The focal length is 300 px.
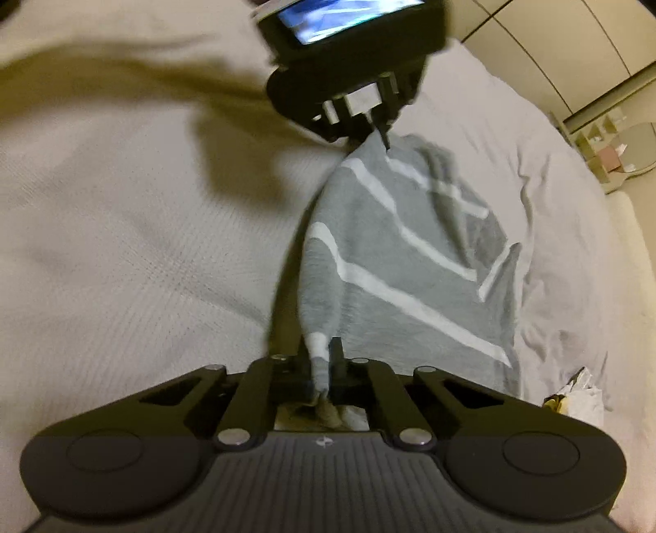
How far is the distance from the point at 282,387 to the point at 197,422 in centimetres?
3.1

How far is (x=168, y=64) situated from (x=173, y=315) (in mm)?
236

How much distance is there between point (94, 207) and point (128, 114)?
8.9cm

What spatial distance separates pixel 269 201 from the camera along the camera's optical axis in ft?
0.736

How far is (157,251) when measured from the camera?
0.551 ft

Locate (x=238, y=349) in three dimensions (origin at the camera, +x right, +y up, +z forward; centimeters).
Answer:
(-5.2, -4.5, 17.6)

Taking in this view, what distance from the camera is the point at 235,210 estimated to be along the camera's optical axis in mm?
208

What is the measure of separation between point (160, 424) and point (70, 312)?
131mm

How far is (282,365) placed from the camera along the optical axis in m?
0.095

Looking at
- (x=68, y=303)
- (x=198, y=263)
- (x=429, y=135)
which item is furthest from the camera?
(x=429, y=135)

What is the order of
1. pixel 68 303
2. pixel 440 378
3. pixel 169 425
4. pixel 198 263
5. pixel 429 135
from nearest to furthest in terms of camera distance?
pixel 169 425
pixel 440 378
pixel 68 303
pixel 198 263
pixel 429 135

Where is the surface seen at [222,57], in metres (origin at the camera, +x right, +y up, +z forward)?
(-0.103, 0.225, 0.237)

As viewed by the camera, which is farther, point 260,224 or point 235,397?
point 260,224

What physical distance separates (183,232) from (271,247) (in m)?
0.063

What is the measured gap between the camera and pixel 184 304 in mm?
168

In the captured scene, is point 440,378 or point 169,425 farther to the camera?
point 440,378

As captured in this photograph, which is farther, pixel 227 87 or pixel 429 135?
pixel 429 135

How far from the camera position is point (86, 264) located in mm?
140

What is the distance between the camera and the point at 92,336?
13.0 cm

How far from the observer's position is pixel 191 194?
19.2 centimetres

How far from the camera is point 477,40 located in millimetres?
1273

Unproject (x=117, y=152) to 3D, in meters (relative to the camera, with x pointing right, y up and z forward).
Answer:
(-0.147, 0.089, 0.168)

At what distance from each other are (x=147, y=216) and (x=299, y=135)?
153 millimetres
